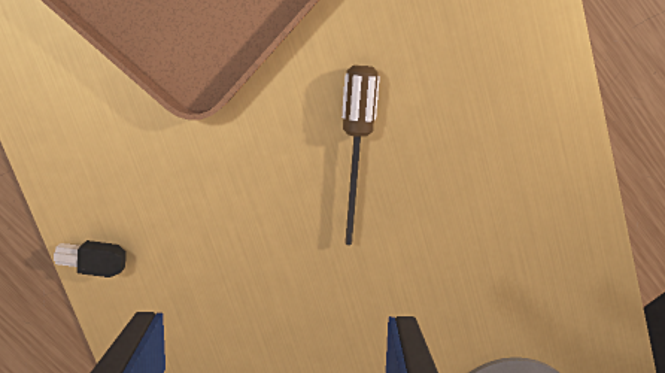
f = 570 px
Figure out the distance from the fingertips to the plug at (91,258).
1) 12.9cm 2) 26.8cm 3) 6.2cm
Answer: 2) 26.8cm
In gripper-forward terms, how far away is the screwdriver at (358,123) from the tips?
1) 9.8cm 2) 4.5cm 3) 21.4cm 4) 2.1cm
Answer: 3) 21.4cm
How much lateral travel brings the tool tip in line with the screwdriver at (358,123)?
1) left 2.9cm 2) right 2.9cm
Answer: 2) right 2.9cm
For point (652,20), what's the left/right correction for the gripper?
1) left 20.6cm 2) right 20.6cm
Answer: 2) right 20.6cm
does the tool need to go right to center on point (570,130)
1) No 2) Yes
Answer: 2) Yes
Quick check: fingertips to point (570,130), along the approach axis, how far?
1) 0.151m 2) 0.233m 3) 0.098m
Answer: 2) 0.233m
